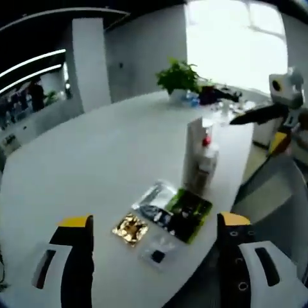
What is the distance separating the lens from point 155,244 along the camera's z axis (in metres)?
0.225

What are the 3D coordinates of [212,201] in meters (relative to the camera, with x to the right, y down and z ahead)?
(0.144, 0.116, 0.297)

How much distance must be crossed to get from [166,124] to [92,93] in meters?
2.409

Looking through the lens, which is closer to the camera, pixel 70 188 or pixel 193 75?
pixel 70 188

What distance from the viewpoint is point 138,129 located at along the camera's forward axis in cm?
65.5

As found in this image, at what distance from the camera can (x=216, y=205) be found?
286mm

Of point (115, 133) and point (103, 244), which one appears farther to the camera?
point (115, 133)

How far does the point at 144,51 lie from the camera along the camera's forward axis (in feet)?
7.103

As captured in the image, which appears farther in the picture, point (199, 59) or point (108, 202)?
point (199, 59)

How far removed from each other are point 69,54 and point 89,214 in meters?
2.960

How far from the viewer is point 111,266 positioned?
0.596 feet

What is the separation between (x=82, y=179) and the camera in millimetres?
381

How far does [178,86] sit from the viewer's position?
916 millimetres

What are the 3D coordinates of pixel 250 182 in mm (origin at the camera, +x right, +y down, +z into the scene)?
(264, 74, 298)

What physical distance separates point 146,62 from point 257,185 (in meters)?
2.834

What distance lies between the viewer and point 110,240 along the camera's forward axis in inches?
9.03

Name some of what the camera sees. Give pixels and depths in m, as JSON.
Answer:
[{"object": "silver pouch", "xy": [154, 200], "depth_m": 0.312}]

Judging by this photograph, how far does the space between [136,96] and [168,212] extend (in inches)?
119.65
